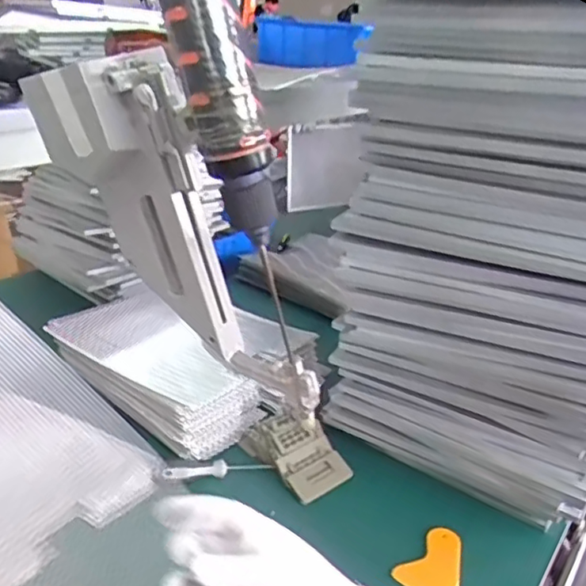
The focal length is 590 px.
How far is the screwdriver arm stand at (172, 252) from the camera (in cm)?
35.4
